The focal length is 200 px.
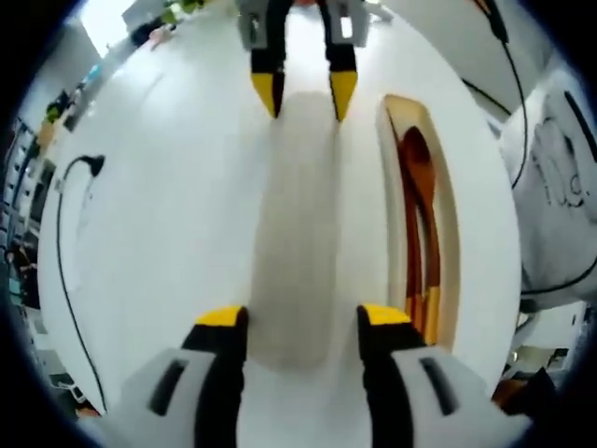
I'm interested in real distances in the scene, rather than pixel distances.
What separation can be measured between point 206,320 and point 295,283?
0.065 metres

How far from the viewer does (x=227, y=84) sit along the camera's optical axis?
0.184 meters

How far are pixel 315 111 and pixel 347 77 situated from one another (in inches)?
2.23

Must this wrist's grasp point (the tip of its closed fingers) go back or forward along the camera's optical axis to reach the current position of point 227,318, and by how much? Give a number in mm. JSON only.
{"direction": "back", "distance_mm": 38}

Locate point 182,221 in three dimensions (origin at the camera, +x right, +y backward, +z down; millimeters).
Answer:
(-100, -139, 0)

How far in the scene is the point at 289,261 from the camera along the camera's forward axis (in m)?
0.132

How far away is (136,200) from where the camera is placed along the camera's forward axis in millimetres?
146

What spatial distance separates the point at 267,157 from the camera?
5.98 inches

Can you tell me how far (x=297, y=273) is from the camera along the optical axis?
5.14 inches

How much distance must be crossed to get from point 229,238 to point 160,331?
110mm

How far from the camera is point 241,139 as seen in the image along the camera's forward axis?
157 mm

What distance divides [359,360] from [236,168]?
0.176 metres

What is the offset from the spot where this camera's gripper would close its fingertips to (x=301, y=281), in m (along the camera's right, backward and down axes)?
(0.001, -0.005, -0.010)

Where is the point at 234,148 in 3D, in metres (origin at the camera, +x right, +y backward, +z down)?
(-0.061, -0.155, -0.064)

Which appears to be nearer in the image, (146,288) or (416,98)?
(146,288)

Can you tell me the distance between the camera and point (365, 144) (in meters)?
0.154

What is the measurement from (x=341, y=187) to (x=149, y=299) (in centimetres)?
19.0

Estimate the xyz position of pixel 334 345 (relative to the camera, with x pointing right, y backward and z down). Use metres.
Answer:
(0.021, -0.114, 0.085)

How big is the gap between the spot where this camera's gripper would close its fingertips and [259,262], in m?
0.036

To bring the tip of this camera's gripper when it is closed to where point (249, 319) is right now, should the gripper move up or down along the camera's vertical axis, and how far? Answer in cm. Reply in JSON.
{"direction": "down", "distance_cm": 1.9}

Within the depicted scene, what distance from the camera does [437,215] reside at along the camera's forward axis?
131 millimetres

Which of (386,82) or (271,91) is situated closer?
(271,91)

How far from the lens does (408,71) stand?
0.193 m
